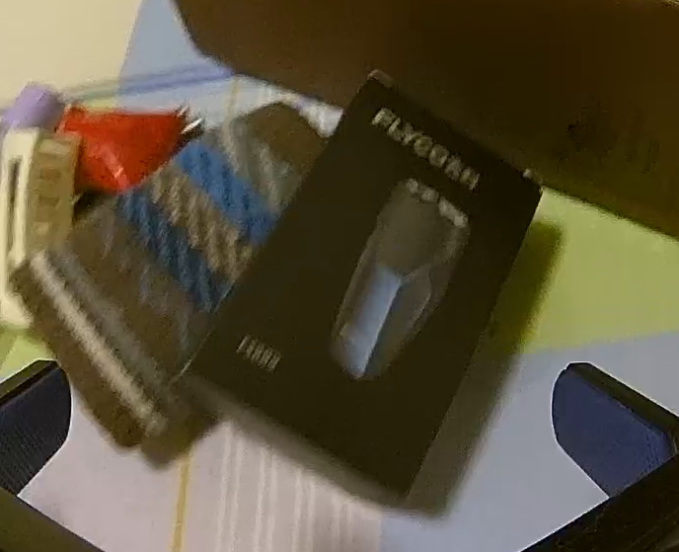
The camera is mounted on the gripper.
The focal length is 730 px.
Input: Point to the black shaver box, then give the depth in inches. Write n/a for anything that's not in the picture.
Output: <372, 287>, 8.9in
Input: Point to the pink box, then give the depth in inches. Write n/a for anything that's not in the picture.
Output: n/a
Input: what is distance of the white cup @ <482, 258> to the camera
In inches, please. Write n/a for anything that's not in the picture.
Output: n/a
